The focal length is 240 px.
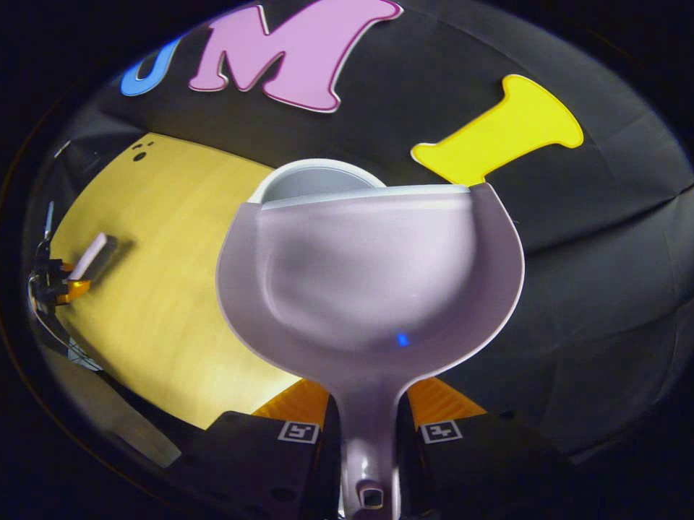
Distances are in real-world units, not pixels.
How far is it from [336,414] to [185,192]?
1.760 feet

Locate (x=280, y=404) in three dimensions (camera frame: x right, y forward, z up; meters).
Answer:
(-0.034, 0.088, -0.078)

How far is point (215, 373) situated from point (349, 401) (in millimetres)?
346

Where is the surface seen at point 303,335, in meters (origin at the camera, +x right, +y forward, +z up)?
(-0.032, 0.154, -0.060)

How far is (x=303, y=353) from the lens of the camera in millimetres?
136

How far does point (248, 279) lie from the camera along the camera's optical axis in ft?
0.54

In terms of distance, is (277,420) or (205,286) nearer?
(277,420)

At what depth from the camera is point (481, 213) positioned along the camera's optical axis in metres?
0.16

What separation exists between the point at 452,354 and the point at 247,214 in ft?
0.62

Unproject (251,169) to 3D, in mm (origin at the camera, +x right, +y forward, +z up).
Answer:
(-227, 473, 240)

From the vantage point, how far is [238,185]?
44.8 centimetres

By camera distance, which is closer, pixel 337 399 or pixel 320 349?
pixel 337 399

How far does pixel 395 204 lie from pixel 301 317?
117mm

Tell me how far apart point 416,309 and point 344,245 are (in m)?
0.07

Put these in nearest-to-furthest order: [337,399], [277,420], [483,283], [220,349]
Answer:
[277,420]
[337,399]
[483,283]
[220,349]

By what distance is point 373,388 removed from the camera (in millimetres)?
102

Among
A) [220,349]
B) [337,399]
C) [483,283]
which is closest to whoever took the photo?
[337,399]

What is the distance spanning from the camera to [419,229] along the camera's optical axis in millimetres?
165

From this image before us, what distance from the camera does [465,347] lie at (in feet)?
0.37

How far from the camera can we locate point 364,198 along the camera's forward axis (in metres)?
0.17

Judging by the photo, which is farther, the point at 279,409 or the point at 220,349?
the point at 220,349

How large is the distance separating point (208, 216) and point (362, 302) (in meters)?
0.40

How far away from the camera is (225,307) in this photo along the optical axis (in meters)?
0.13
